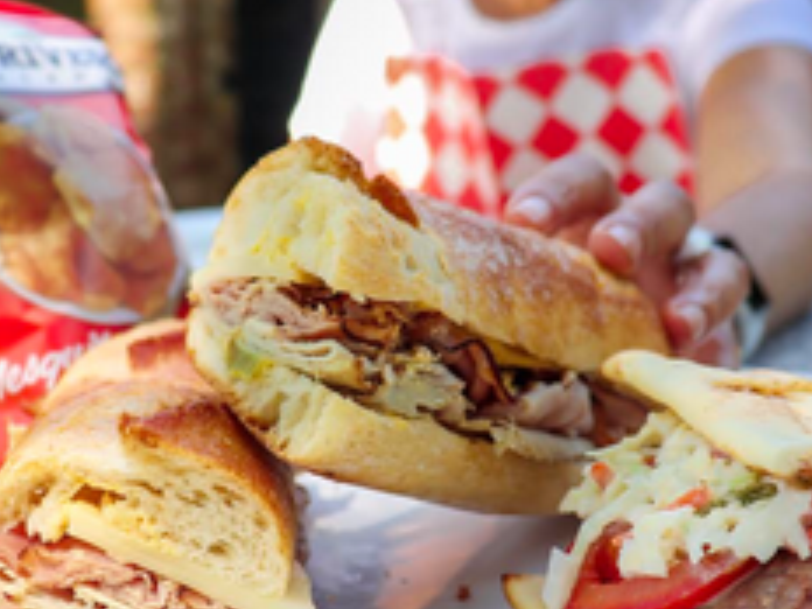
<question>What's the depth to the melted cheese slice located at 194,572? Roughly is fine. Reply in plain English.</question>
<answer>The camera is separated from the melted cheese slice located at 194,572 by 38 cm.</answer>
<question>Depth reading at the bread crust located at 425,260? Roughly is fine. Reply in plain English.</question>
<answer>The camera is separated from the bread crust located at 425,260 by 42 cm.</answer>
